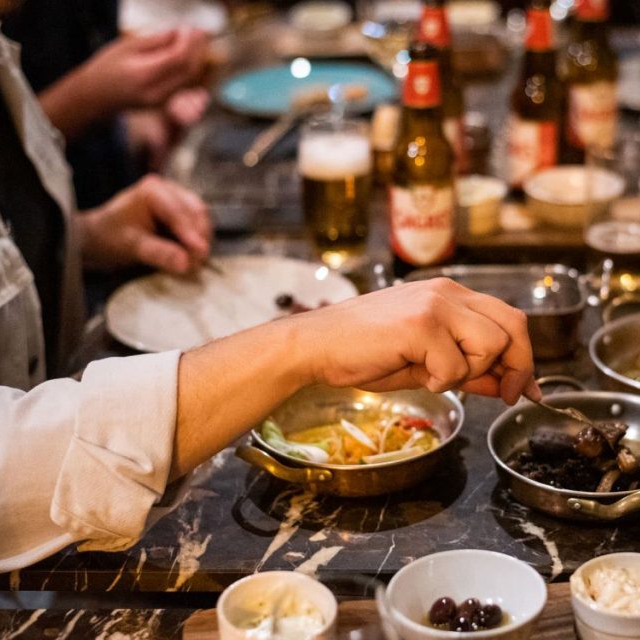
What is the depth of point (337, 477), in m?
1.54
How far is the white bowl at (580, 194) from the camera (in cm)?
249.0
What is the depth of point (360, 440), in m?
1.64
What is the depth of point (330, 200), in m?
2.37
